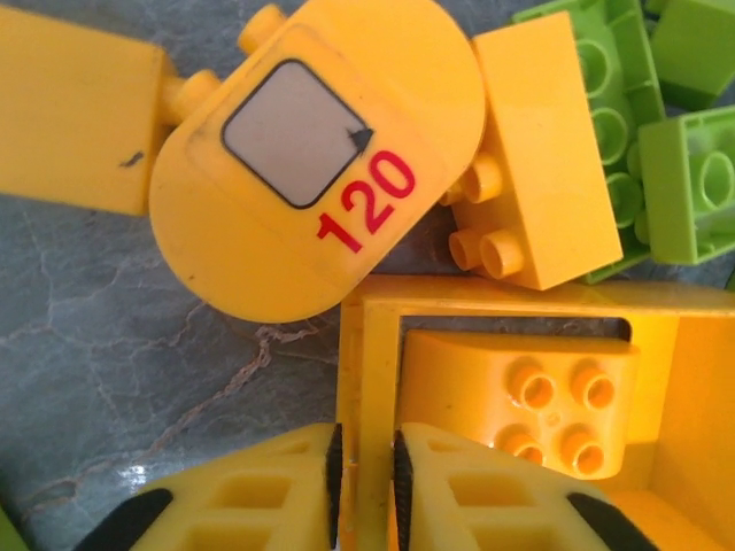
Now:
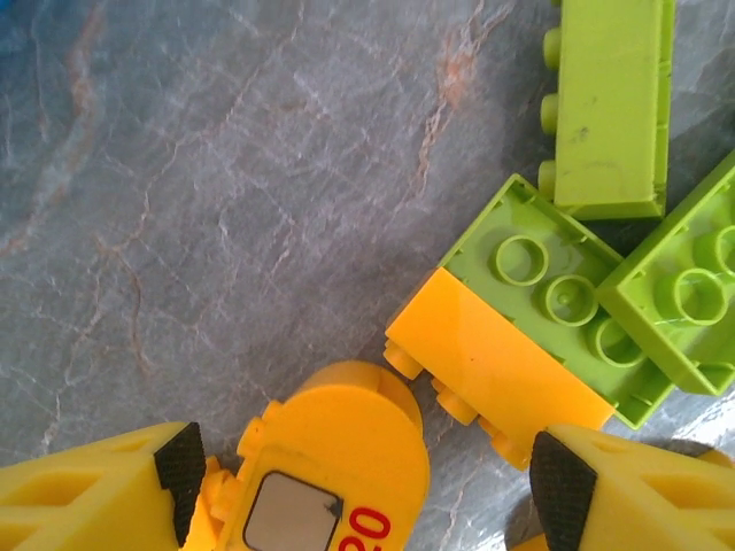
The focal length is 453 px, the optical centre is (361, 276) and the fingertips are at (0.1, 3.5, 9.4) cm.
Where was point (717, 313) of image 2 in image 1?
[721, 202]
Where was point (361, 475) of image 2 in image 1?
[403, 110]
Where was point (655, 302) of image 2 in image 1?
[689, 167]
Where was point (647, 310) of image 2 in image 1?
[687, 168]
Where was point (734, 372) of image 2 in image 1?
[712, 252]
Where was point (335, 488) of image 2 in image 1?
[367, 114]
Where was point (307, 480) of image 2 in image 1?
[336, 90]
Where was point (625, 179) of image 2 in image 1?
out of view
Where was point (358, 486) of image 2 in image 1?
[395, 122]
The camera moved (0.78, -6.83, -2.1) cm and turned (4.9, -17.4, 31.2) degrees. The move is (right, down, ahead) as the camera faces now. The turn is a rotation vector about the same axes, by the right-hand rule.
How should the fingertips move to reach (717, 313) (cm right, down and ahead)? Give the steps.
Match in image 1: (721, 202)
Lens distortion: small
Corrected for the turn = (721, 202) rotated by (-4.9, 17.4, -31.2) degrees = (873, -50)
Parallax in y = -50 - 313 = -363 px
Pixels from centre = -50 - 276 = -326 px
Depth = (focal length * move down - pixels from centre * move ahead) / parallax = (453 * (-6.83) - (-326) * (-2.1)) / (-363) = (-3093.99 - 684.6) / (-363) = -3778.59 / (-363) = 10.4 cm
Right of the camera = (x - centre x) * depth / focal length = (717 - 361) * 10.4 / 453 = 8.2 cm
Down from the camera = (y - centre y) * depth / focal length = (313 - 276) * 10.4 / 453 = 0.8 cm
From the fingertips = (right, down, depth) - fingertips = (8.2, 0.8, 10.4) - (0.1, 3.5, 9.4) = (8.1, -2.7, 1.0) cm
Would closing now pinch that exact spot? no
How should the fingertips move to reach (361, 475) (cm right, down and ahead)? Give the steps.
Match in image 1: (403, 110)
Lens distortion: small
Corrected for the turn = (403, 110) rotated by (-4.9, 17.4, -31.2) degrees = (453, 110)
Parallax in y = 110 - 475 = -365 px
Pixels from centre = 110 - 276 = -166 px
Depth = (focal length * move down - pixels from centre * move ahead) / parallax = (453 * (-6.83) - (-166) * (-2.1)) / (-365) = (-3093.99 - 348.6) / (-365) = -3442.59 / (-365) = 9.4 cm
Right of the camera = (x - centre x) * depth / focal length = (361 - 361) * 9.4 / 453 = 0.0 cm
Down from the camera = (y - centre y) * depth / focal length = (475 - 276) * 9.4 / 453 = 4.1 cm
From the fingertips = (right, down, depth) - fingertips = (0.0, 4.1, 9.4) - (0.1, 3.5, 9.4) = (-0.1, 0.6, 0.0) cm
Would closing now pinch that exact spot? yes
